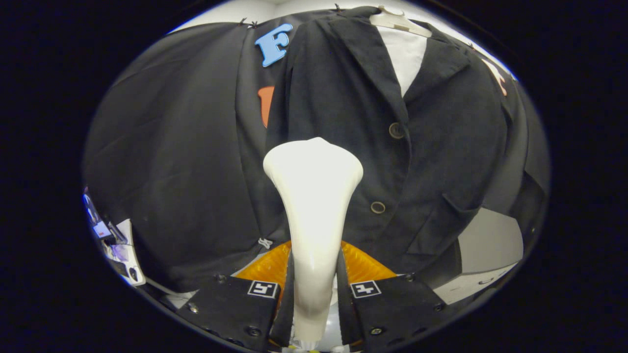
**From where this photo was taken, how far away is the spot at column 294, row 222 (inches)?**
Maybe 4.6 inches.

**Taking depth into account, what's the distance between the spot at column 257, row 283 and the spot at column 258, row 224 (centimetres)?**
Approximately 113.8 centimetres.

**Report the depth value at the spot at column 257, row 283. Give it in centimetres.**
The depth is 6.1 centimetres.

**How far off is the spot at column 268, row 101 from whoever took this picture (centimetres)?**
It's about 69.5 centimetres away.

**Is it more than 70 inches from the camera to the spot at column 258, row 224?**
No.

